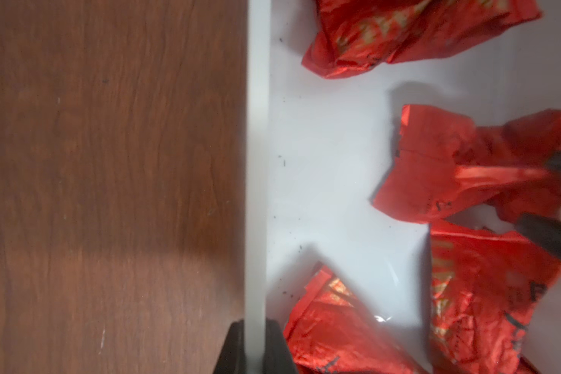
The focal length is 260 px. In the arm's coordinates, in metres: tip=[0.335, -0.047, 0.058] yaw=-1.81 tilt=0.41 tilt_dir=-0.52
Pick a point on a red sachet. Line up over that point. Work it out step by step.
Red sachet: at (354, 365)
Where the gripper would land: (257, 324)
Error right in the picture ≈ 0.052 m
Error up in the picture ≈ -0.042 m
Picture right, in the arm's axes = (cos(yaw), sin(yaw)) = (cos(-1.81), sin(-1.81)) = (-0.237, -0.972)
Picture up, in the arm's axes = (-sin(yaw), cos(yaw)) = (0.972, -0.237)
Move = error right · picture right + error up · picture up = 0.052 · (-0.237, -0.972) + (-0.042) · (0.972, -0.237) = (-0.053, -0.041) m
Goal = tip + move = (0.335, -0.047) + (-0.053, -0.041) = (0.282, -0.088) m
Distance to move = √((-0.053)² + (-0.041)²) = 0.067 m
Lined up before the move (within 0.02 m)? 0.067 ≥ 0.02, so no
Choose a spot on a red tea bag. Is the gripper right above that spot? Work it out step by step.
Red tea bag: at (493, 273)
Where the gripper would land: (257, 324)
Error right in the picture ≈ 0.131 m
Error up in the picture ≈ -0.001 m
Picture right, in the arm's axes = (cos(yaw), sin(yaw)) = (cos(-1.81), sin(-1.81)) = (-0.237, -0.972)
Picture up, in the arm's axes = (-sin(yaw), cos(yaw)) = (0.972, -0.237)
Move = error right · picture right + error up · picture up = 0.131 · (-0.237, -0.972) + (-0.001) · (0.972, -0.237) = (-0.032, -0.127) m
Goal = tip + move = (0.335, -0.047) + (-0.032, -0.127) = (0.303, -0.174) m
Distance to move = √((-0.032)² + (-0.127)²) = 0.131 m
Lined up (within 0.02 m)? 0.131 ≥ 0.02, so no
